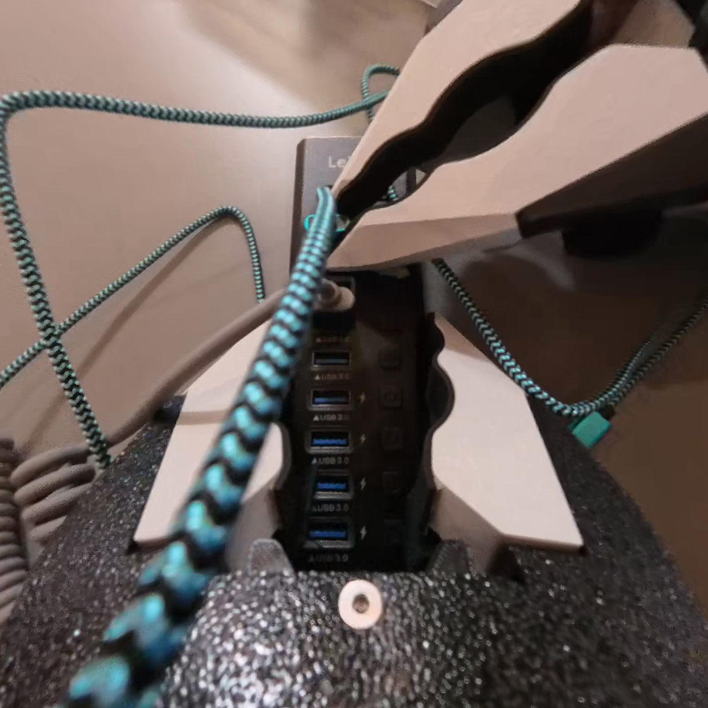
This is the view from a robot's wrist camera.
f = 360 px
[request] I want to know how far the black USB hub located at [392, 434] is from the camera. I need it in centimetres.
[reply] It's about 11.8 centimetres away.
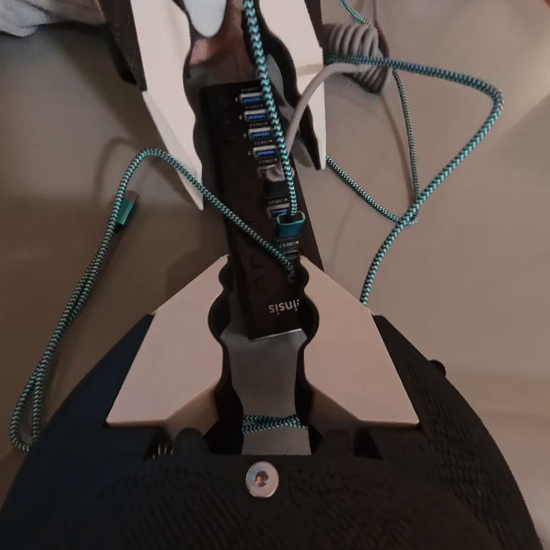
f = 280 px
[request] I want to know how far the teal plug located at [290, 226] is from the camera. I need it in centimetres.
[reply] It's about 15.0 centimetres away.
